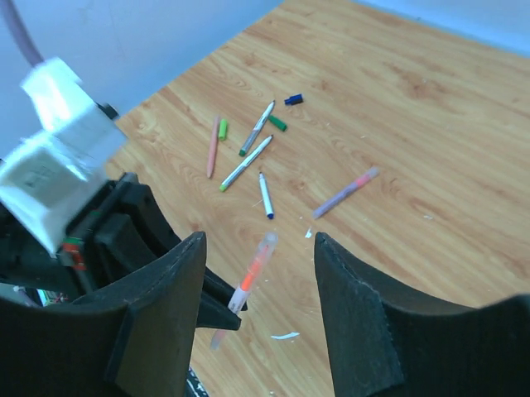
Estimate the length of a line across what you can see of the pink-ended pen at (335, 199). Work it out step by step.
Actual size ≈ 12.0 cm
Opposite edges: (313, 216), (377, 169)
Size in pixels = sqrt((377 - 313)^2 + (216 - 169)^2) = 79 px
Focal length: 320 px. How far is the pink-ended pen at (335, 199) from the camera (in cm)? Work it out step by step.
Distance = focal length * actual size / size in pixels = 320 * 12.0 / 79 = 48.6 cm
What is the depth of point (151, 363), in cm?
8.0
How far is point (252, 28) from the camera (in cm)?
75.4
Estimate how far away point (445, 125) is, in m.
0.498
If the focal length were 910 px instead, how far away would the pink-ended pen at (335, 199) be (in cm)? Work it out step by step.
Distance = focal length * actual size / size in pixels = 910 * 12.0 / 79 = 138.2 cm
